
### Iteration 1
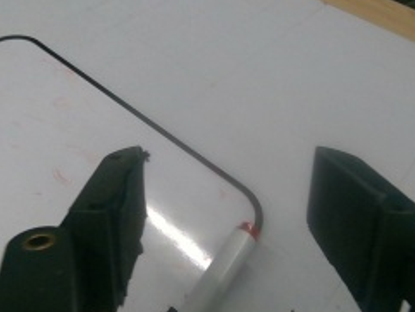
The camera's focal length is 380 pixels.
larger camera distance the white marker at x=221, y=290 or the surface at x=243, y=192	The surface at x=243, y=192
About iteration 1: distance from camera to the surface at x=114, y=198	7.6 centimeters

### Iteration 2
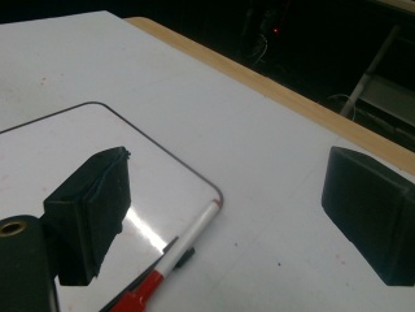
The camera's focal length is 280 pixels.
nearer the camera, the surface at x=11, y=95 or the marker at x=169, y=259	The marker at x=169, y=259
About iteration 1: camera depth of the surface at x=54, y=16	26.7 centimeters
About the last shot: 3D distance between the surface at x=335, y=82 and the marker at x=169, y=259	168.3 centimeters
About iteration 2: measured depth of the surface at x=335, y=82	161.8 centimeters
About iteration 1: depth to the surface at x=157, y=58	24.7 centimeters
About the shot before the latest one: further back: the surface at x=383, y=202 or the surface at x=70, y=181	The surface at x=70, y=181
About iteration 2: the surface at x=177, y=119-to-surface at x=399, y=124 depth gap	110.4 centimeters
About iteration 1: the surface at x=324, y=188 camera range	9.6 centimeters
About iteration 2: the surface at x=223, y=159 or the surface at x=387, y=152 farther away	The surface at x=387, y=152
